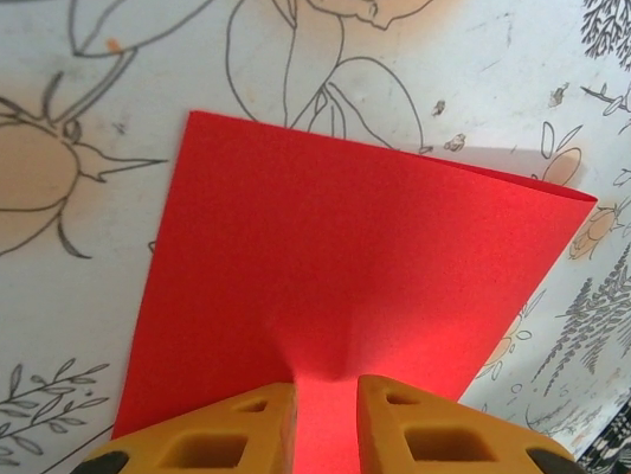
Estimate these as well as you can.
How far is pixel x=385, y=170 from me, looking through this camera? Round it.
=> around 7 cm
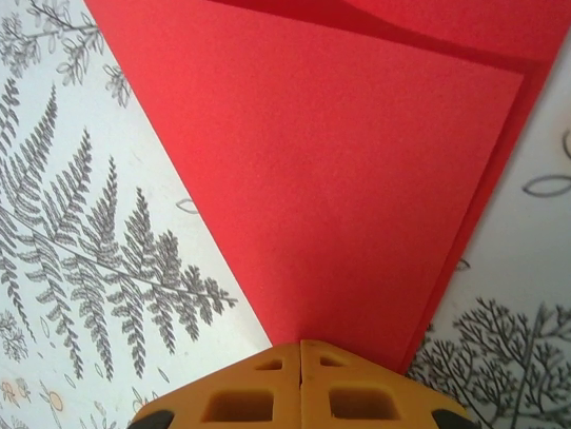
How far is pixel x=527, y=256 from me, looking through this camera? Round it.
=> around 7 cm
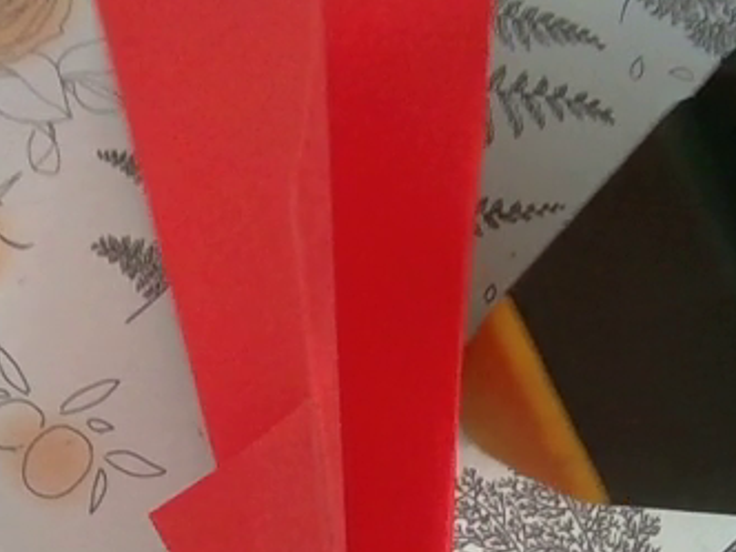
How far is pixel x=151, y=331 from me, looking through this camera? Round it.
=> around 16 cm
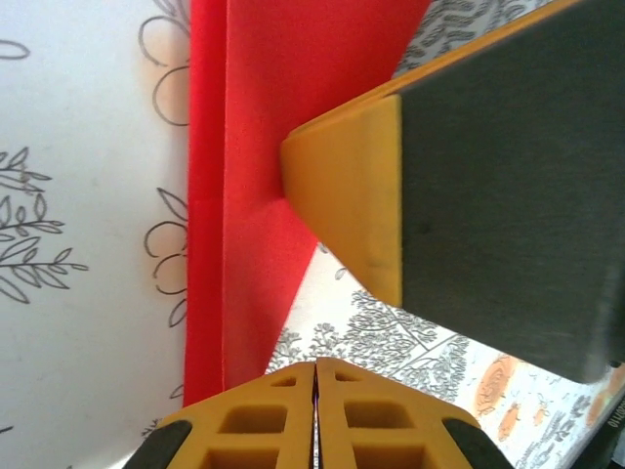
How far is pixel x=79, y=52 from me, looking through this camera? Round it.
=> around 6 cm
